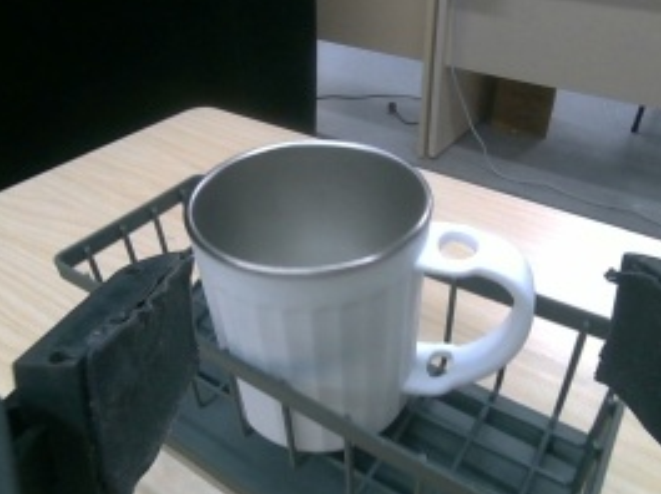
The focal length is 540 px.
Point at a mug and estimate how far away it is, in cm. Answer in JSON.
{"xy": [318, 235], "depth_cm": 22.8}
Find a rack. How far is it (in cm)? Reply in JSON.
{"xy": [500, 472], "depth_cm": 23.0}
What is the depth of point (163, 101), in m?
1.258
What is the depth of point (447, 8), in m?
1.579
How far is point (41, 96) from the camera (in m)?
0.997
